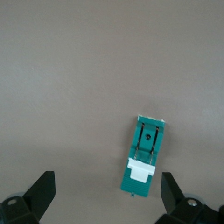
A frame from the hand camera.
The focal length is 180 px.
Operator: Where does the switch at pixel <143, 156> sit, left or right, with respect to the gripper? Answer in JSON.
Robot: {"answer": "right"}
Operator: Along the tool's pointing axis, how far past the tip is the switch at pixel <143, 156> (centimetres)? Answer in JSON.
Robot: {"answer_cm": 9.7}
